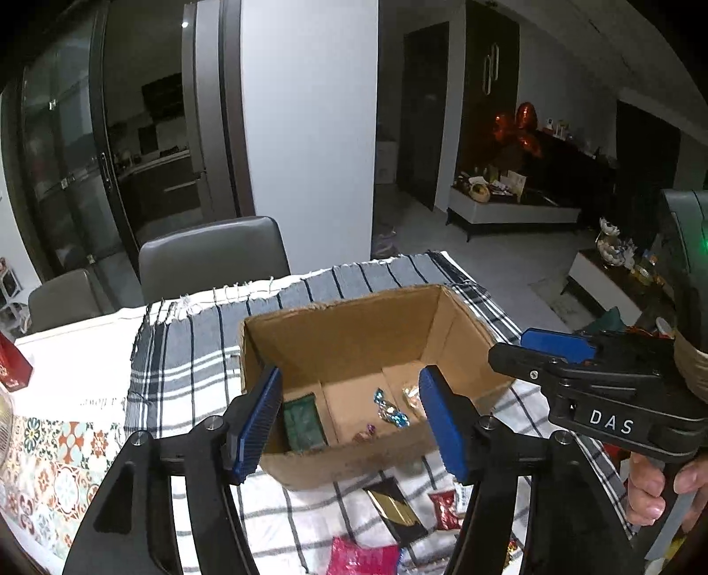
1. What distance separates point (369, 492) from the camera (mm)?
The range from the camera to point (369, 492) is 249 mm.
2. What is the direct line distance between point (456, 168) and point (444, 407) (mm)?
Point (444, 407) lies at a distance from point (456, 168) of about 2579 mm.
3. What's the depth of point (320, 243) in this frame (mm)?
The camera sees point (320, 243) at a depth of 1428 mm.
